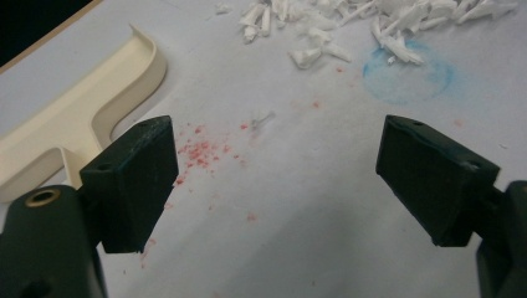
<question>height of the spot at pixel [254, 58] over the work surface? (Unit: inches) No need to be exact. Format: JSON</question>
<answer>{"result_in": 0}</answer>
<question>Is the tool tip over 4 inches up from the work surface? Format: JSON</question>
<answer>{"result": false}</answer>
